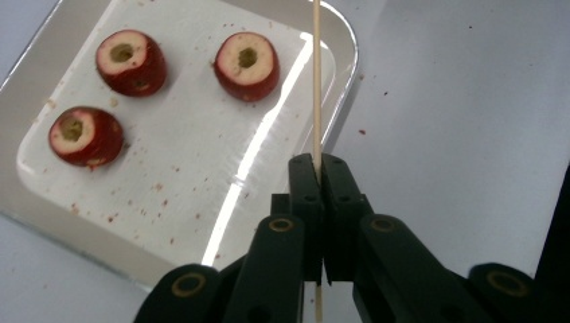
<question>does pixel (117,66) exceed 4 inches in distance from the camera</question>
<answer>Yep.</answer>
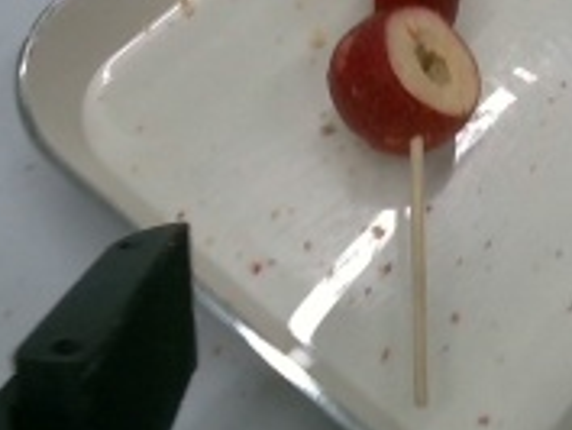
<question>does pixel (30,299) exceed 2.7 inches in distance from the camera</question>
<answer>Yep.</answer>
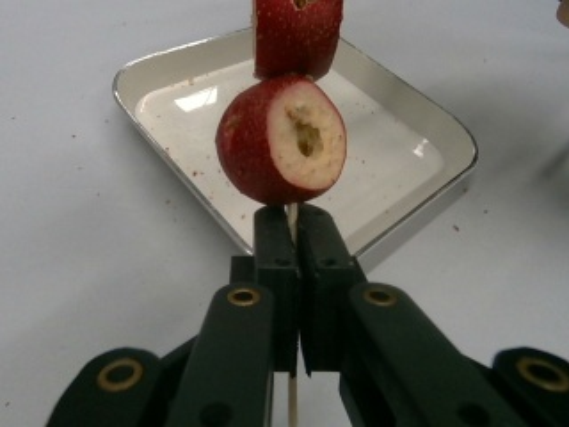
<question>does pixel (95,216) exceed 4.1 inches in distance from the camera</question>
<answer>Yep.</answer>
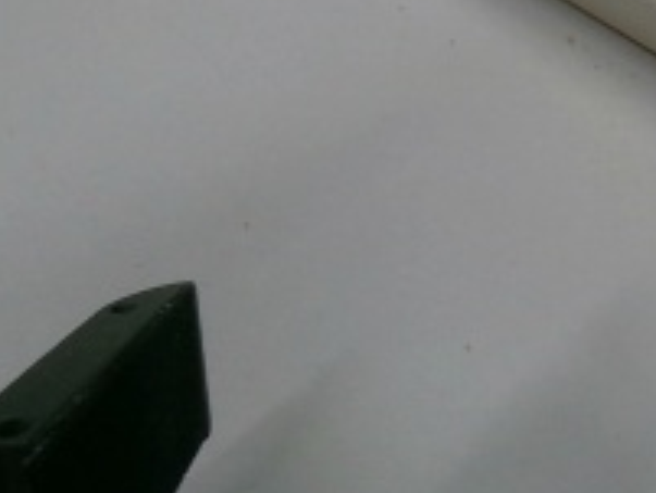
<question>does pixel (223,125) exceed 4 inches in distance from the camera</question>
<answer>Yep.</answer>
